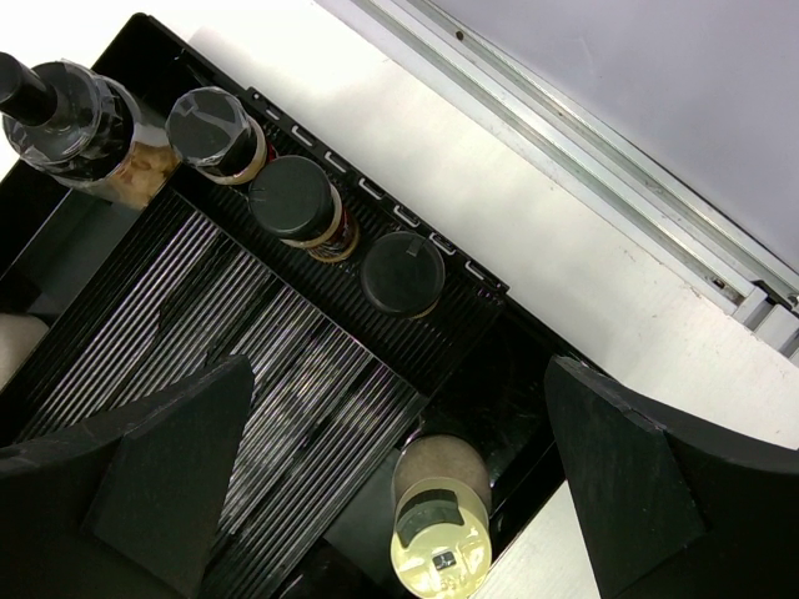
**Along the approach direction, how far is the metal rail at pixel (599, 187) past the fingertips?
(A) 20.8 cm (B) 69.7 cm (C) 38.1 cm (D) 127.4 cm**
A

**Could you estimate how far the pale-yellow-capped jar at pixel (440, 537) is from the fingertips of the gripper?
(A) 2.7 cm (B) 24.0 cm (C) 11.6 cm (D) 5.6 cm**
C

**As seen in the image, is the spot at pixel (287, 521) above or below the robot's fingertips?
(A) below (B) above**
A

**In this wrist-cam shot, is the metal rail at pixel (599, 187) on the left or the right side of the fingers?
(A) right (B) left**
A

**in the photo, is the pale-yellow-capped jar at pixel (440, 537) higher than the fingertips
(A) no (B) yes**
A

